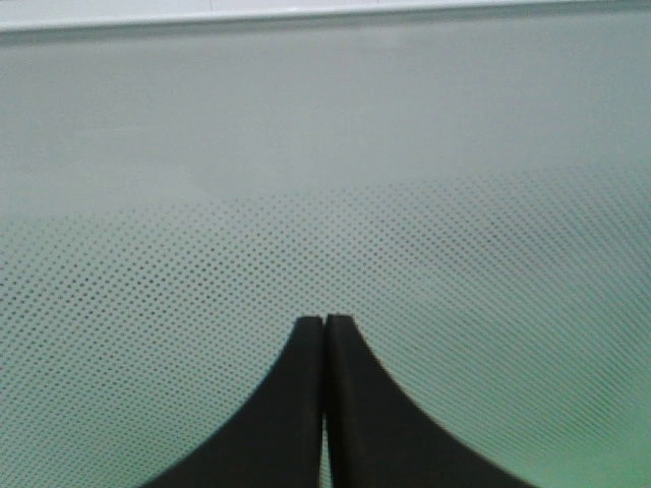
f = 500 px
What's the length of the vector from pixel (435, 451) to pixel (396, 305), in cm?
Approximately 25.7cm.
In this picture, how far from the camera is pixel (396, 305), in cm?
31.9cm or so.
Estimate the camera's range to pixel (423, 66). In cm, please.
That's 27.4cm.
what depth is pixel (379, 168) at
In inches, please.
The depth is 11.4in.
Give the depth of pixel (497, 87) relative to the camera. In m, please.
Somewhere near 0.287m.
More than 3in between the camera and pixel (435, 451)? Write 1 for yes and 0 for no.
0
